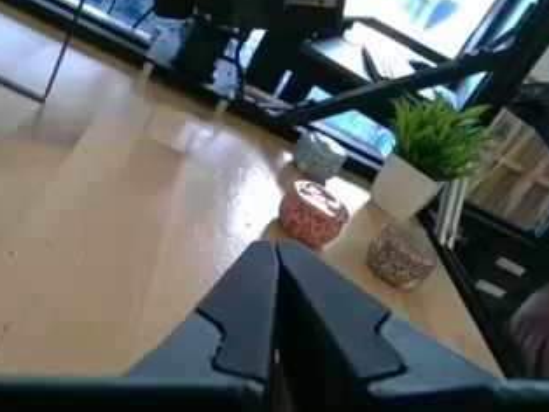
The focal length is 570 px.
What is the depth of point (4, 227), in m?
0.362
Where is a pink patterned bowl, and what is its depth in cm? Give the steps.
Position in the image: (312, 212)
Opposite edges: (285, 194), (337, 236)
Size in the image = sqrt((337 - 285)^2 + (236 - 194)^2) = 67 px
Actual size ≈ 6.3 cm
Distance = focal length * actual size / size in the image = 570 * 6.3 / 67 = 53.6 cm
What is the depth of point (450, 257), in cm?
68.4
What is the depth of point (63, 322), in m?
0.319
